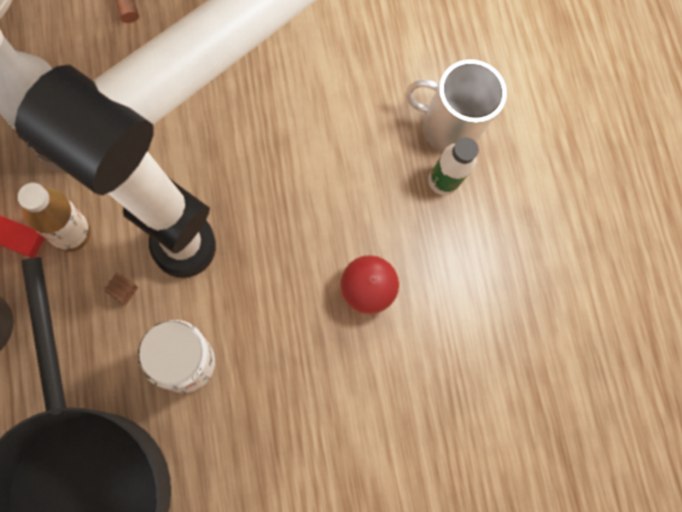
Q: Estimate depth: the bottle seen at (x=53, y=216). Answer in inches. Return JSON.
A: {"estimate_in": 31.5}
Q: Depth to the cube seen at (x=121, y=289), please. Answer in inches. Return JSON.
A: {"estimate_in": 34.8}
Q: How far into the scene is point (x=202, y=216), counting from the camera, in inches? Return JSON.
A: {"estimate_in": 30.4}
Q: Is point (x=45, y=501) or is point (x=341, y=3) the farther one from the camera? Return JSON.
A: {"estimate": "point (x=341, y=3)"}
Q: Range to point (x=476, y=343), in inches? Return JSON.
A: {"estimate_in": 37.0}
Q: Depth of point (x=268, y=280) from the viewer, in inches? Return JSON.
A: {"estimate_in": 36.7}
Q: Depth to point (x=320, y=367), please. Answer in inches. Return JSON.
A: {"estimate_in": 36.0}
